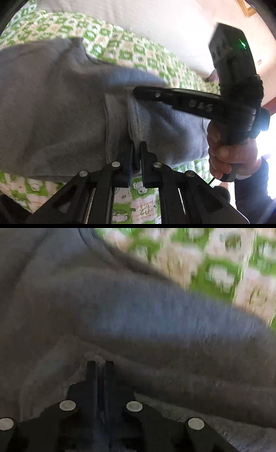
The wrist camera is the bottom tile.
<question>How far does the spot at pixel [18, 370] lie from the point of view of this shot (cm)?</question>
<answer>Approximately 14.4 centimeters.</answer>
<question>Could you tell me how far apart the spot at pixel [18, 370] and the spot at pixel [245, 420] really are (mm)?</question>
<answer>Roughly 173 millimeters.</answer>
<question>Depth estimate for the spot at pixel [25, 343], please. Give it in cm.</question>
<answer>Around 14.9 centimeters.</answer>
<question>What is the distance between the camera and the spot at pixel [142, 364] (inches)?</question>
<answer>Around 5.2 inches.</answer>
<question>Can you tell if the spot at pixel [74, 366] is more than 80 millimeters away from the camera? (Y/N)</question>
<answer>Y</answer>
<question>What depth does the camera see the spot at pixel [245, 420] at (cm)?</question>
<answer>10.8 centimeters or so.</answer>
